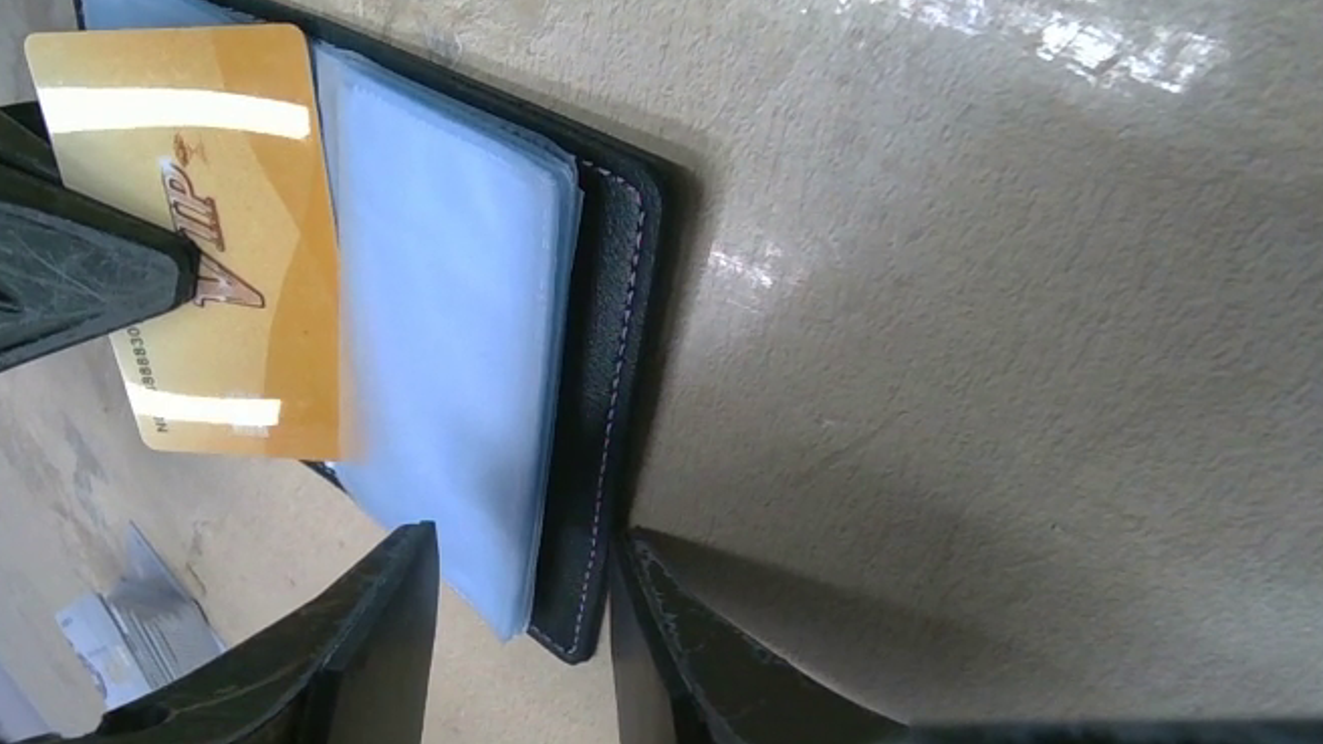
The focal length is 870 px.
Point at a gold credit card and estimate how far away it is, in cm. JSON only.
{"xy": [178, 103], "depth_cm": 15.3}
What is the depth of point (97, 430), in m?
0.32
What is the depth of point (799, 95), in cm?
10.1
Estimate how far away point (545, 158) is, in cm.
11.9
